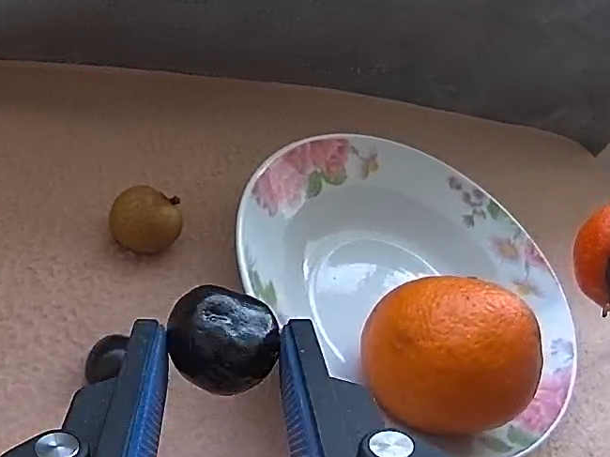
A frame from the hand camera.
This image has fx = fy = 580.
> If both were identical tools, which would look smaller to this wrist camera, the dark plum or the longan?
The longan.
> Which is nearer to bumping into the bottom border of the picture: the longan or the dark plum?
The dark plum.
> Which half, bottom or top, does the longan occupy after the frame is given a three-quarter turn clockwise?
Bottom.
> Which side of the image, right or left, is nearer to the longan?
Left.
